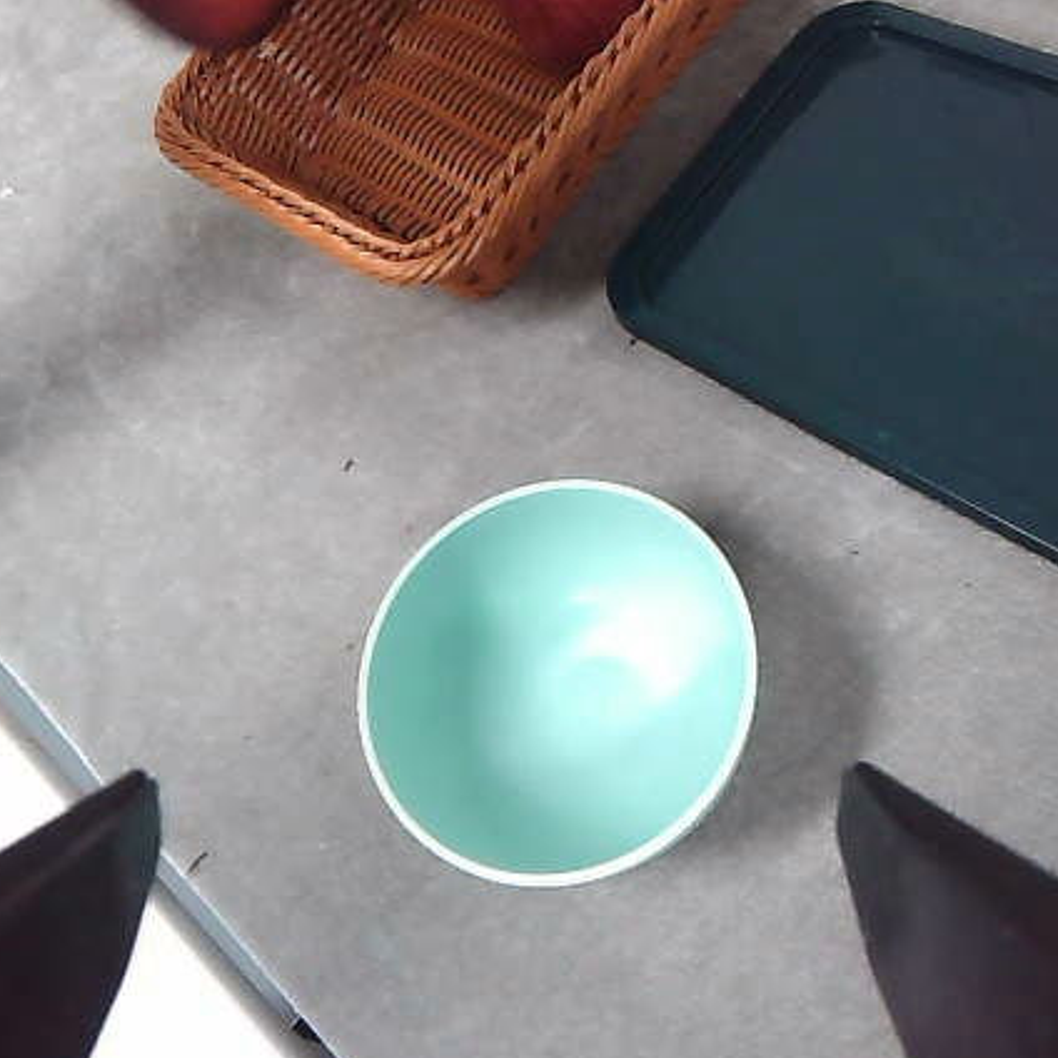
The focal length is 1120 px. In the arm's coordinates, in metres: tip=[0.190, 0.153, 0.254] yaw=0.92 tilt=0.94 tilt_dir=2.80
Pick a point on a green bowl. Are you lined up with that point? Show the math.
Green bowl: at (560, 674)
Going straight down, the gripper lands at: (816, 1023)
Gap right in the image ≈ -0.068 m
Gap up in the image ≈ 0.108 m
Image right, in the arm's axes = (cos(yaw), sin(yaw)) = (cos(0.92), sin(0.92)) = (0.606, 0.796)
Image up, in the arm's axes = (-sin(yaw), cos(yaw)) = (-0.796, 0.606)
Move = gap right × image right + gap up × image up = -0.068 × (0.606, 0.796) + 0.108 × (-0.796, 0.606) = (-0.127, 0.011) m
Target = tip + move = (0.190, 0.153) + (-0.127, 0.011) = (0.063, 0.164) m
Length of the move = √((-0.127)² + 0.011²) = 0.127 m
Lined up (within 0.02 m)? 0.127 ≥ 0.02, so no
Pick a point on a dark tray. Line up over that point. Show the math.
Dark tray: at (981, 255)
Going straight down, the gripper lands at: (816, 1023)
Gap right in the image ≈ 0.087 m
Gap up in the image ≈ 0.234 m
Image right, in the arm's axes = (cos(yaw), sin(yaw)) = (cos(0.92), sin(0.92)) = (0.606, 0.796)
Image up, in the arm's axes = (-sin(yaw), cos(yaw)) = (-0.796, 0.606)
Move = gap right × image right + gap up × image up = 0.087 × (0.606, 0.796) + 0.234 × (-0.796, 0.606) = (-0.134, 0.211) m
Target = tip + move = (0.190, 0.153) + (-0.134, 0.211) = (0.056, 0.364) m
Length of the move = √((-0.134)² + 0.211²) = 0.250 m
Lined up already (within 0.02 m)? 0.250 ≥ 0.02, so no
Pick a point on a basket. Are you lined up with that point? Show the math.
Basket: at (388, 126)
Going straight down, the gripper lands at: (816, 1023)
Gap right in the image ≈ -0.133 m
Gap up in the image ≈ 0.368 m
Image right, in the arm's axes = (cos(yaw), sin(yaw)) = (cos(0.92), sin(0.92)) = (0.606, 0.796)
Image up, in the arm's axes = (-sin(yaw), cos(yaw)) = (-0.796, 0.606)
Move = gap right × image right + gap up × image up = -0.133 × (0.606, 0.796) + 0.368 × (-0.796, 0.606) = (-0.374, 0.117) m
Target = tip + move = (0.190, 0.153) + (-0.374, 0.117) = (-0.184, 0.270) m
Length of the move = √((-0.374)² + 0.117²) = 0.392 m
Lined up (within 0.02 m)? 0.392 ≥ 0.02, so no
